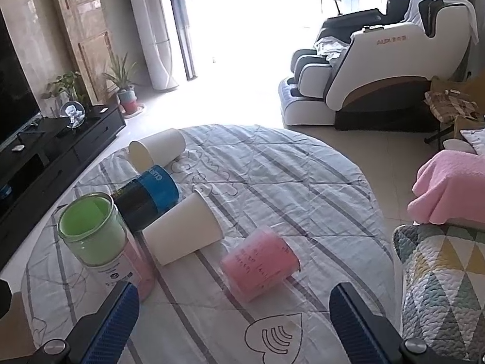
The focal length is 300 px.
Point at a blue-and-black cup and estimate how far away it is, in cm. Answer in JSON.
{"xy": [147, 195], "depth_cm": 41.0}
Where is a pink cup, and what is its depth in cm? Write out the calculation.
Pixel: (260, 265)
Edges: (228, 284), (287, 243)
Apparent span = √((287 - 228)² + (284 - 243)²) = 72 px
True span ≈ 7.5 cm
Depth = focal length × true span / apparent span = 300 × 7.5 / 72 = 31.2 cm
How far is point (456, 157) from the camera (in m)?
0.68
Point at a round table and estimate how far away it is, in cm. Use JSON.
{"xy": [200, 362], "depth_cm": 28.0}
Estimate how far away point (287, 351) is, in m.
0.28
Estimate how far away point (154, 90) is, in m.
2.71
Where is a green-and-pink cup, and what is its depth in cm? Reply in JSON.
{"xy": [103, 241], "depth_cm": 26.8}
